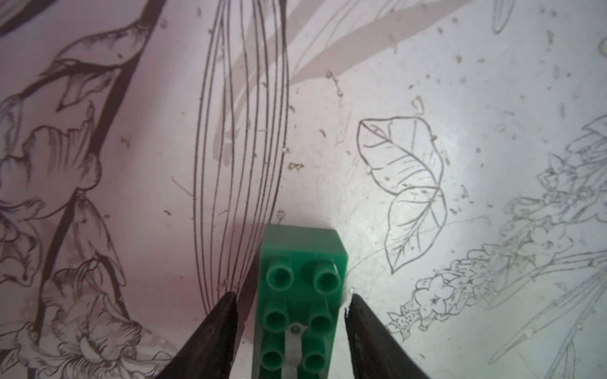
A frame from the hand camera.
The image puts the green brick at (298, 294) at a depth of 7.6 cm.
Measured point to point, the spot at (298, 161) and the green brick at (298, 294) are 4.7 cm apart.
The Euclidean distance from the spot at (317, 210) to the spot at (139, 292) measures 9.0 cm.
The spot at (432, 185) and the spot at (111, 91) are 13.3 cm apart.
